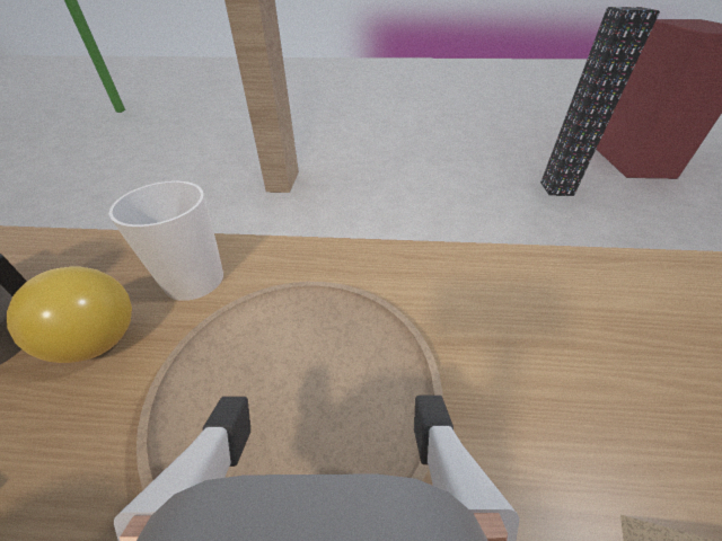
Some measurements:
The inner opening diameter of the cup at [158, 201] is 5.2 cm.
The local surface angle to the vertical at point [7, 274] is 0°.
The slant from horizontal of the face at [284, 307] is 21°.
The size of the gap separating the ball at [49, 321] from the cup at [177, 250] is 1.8 cm.
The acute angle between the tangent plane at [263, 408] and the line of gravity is 90°.
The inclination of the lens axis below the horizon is 42°.
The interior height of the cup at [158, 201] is 6.7 cm.
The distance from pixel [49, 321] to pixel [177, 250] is 7.2 cm.
